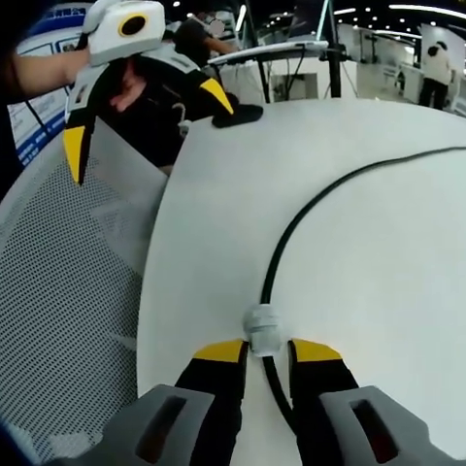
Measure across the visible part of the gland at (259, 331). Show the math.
True size ≈ 2.1 cm
Opposite edges: (244, 335), (279, 327)
Size in pixels = sqrt((279 - 244)^2 + (335 - 327)^2) = 36 px
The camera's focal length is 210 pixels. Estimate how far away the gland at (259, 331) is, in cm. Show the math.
Distance from the camera = focal length * true size / size in pixels = 210 * 2.1 / 36 = 12.2 cm
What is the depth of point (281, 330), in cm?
12.6
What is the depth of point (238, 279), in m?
0.155
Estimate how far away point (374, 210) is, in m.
0.172
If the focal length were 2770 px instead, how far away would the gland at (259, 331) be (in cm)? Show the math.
Distance from the camera = focal length * true size / size in pixels = 2770 * 2.1 / 36 = 161.6 cm
